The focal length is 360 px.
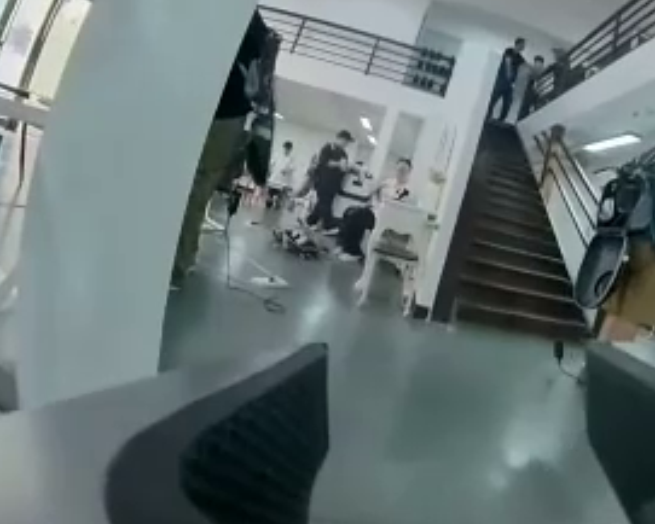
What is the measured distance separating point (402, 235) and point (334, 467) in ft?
6.563

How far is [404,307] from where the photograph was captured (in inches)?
104.46

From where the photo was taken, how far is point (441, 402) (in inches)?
58.96

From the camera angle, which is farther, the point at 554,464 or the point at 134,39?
the point at 554,464

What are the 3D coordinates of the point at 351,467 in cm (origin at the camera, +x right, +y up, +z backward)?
(4.0, -60.1, -106.5)

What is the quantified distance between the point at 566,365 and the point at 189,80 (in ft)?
7.934

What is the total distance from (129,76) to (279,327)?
5.004 ft

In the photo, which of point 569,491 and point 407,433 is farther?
point 407,433

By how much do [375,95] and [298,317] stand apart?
503.3 cm

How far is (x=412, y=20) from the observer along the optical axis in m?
5.616

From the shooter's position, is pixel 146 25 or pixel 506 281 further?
pixel 506 281

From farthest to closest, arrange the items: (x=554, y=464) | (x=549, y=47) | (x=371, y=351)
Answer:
(x=549, y=47), (x=371, y=351), (x=554, y=464)

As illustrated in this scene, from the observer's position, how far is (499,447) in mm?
1198

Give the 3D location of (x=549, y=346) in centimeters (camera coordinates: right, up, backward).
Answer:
(152.0, -68.3, -230.8)

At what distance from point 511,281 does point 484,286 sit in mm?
301

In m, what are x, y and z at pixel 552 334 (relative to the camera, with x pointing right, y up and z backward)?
(1.692, -0.653, -2.525)

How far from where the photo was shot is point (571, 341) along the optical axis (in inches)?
97.51

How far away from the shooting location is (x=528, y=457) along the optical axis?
3.719 ft

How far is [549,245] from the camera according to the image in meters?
3.249

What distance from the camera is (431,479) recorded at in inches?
40.87

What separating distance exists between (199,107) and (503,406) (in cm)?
159.1

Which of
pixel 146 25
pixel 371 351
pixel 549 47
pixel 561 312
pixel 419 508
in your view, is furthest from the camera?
pixel 549 47

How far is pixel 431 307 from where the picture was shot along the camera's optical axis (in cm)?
248.5
